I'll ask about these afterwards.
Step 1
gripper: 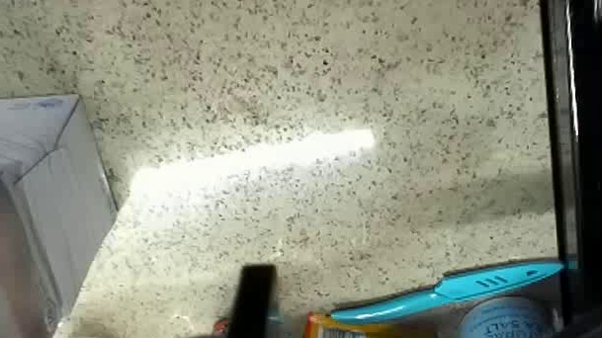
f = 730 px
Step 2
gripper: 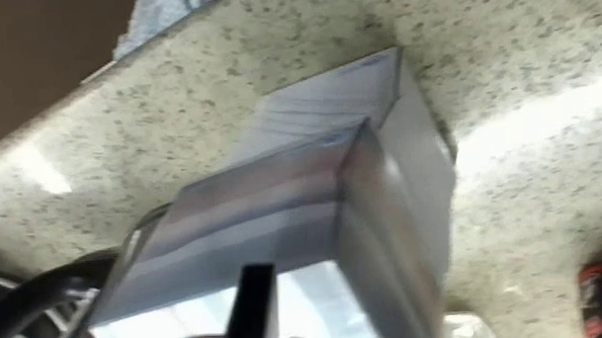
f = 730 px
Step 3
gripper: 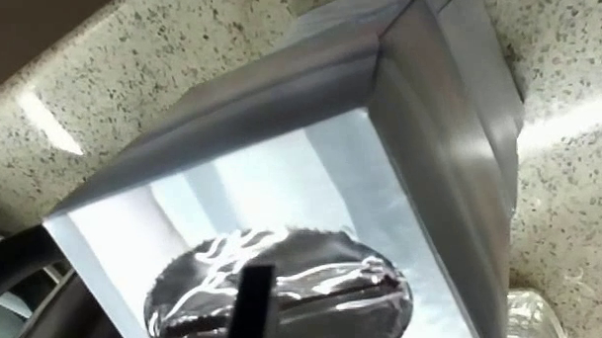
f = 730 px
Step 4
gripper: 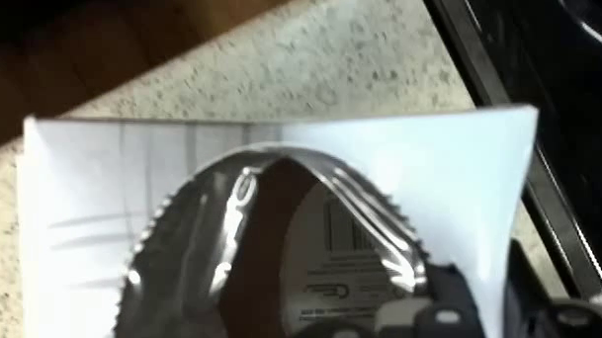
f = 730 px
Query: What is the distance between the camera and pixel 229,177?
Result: About 17.8cm
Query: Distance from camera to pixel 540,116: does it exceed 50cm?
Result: No
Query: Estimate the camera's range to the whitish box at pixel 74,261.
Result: About 17.3cm
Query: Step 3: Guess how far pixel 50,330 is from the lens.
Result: About 40.6cm
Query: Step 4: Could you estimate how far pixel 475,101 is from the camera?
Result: About 45.1cm
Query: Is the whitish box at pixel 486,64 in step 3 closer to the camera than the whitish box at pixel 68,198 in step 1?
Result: Yes
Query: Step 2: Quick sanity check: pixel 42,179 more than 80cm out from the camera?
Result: No
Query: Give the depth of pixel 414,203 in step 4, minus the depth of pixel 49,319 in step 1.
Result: -28.7cm
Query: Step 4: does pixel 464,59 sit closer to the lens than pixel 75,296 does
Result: No
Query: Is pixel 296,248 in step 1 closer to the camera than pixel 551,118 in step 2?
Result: No
